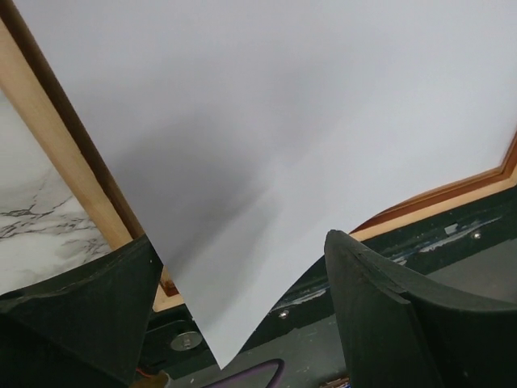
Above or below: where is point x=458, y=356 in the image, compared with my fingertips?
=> below
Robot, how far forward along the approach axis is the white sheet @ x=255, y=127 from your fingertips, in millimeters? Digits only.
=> 73
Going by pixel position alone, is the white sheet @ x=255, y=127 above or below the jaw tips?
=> above
